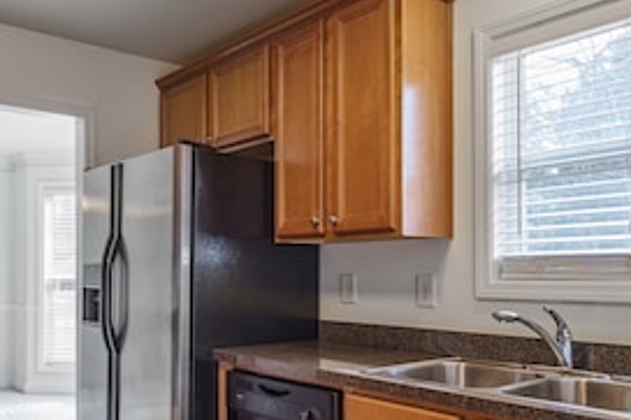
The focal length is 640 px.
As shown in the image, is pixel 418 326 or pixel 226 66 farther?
pixel 226 66

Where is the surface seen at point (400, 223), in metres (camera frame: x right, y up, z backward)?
(0.28, -0.06, -2.29)

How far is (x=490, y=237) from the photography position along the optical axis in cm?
240

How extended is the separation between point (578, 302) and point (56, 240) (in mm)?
4939

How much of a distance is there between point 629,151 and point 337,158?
3.12 ft

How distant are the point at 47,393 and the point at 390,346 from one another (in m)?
4.27

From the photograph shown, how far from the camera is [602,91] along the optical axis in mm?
2204

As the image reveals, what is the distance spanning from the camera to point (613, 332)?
82.1 inches

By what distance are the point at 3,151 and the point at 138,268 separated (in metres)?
4.03

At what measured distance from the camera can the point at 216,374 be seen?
250cm

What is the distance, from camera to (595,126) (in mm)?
2208

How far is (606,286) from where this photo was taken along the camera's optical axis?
2.11 m

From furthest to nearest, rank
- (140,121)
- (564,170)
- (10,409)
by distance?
1. (10,409)
2. (140,121)
3. (564,170)

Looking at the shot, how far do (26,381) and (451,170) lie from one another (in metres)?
4.83

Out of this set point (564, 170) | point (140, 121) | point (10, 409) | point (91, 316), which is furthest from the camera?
point (10, 409)

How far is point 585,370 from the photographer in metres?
2.09

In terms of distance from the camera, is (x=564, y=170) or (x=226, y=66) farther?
(x=226, y=66)

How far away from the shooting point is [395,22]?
2.36 meters

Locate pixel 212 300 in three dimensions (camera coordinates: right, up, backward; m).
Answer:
(-0.42, -0.37, -2.51)

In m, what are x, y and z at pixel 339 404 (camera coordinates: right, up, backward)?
(0.07, -0.62, -2.02)

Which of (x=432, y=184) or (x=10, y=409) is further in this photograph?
(x=10, y=409)

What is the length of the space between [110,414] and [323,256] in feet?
3.93

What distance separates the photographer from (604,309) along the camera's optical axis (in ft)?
6.94
